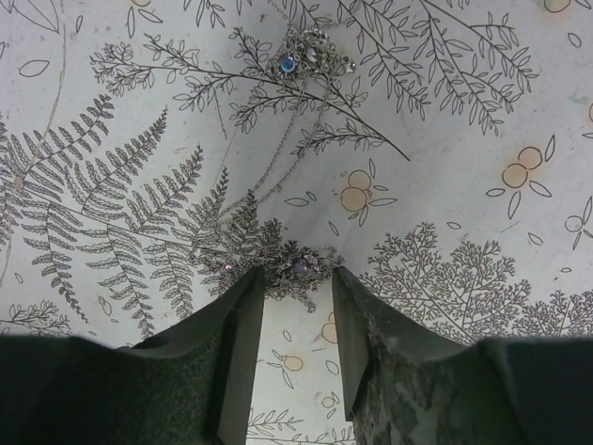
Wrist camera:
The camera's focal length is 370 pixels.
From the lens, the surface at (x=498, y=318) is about 15.3 cm away.
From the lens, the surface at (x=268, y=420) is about 17.5 cm away.
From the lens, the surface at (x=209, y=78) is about 13.4 cm away.
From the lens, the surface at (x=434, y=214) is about 14.2 cm away.
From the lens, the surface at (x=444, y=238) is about 14.5 cm away.
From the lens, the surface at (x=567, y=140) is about 13.2 cm away.
